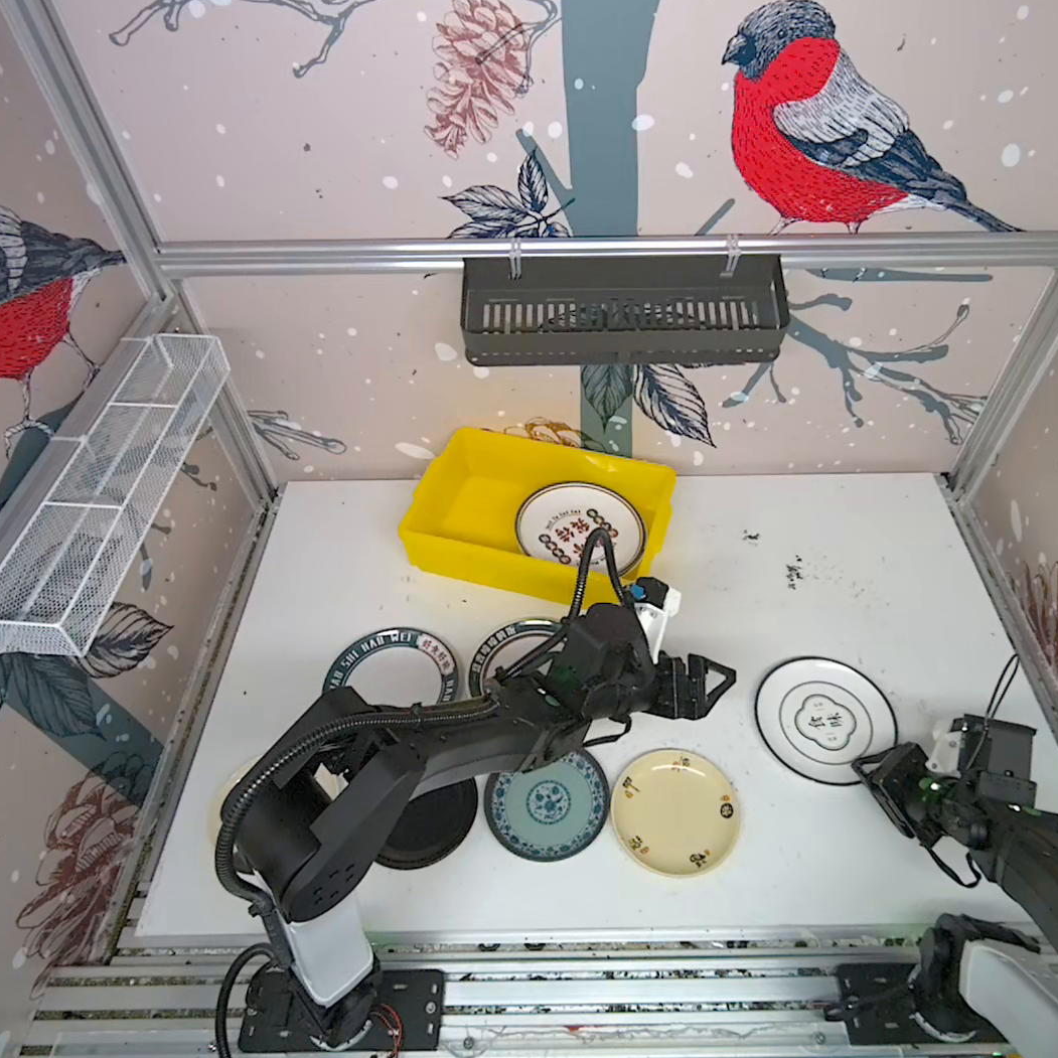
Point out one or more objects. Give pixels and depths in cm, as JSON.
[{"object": "cream floral round plate", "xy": [676, 809], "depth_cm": 87.5}]
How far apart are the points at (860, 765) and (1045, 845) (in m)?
0.292
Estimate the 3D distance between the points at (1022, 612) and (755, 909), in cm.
65.6
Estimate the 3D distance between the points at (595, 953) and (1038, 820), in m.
0.463
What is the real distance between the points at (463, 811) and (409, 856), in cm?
7.8
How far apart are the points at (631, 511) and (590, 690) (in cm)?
51.2
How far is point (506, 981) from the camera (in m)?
0.775
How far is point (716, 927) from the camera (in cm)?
81.1
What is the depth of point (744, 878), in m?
0.845
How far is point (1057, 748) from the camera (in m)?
0.943
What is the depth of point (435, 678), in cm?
99.9
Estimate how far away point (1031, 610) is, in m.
1.110
